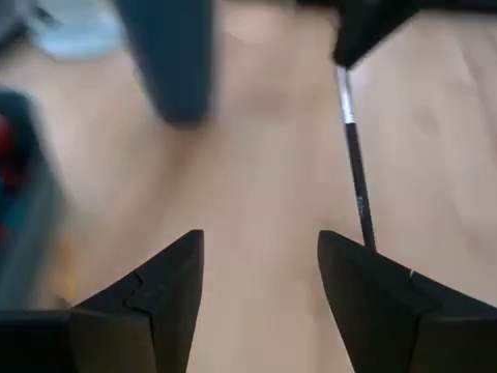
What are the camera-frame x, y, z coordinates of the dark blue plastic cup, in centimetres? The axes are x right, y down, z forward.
(-4.3, -11.2, 22.8)

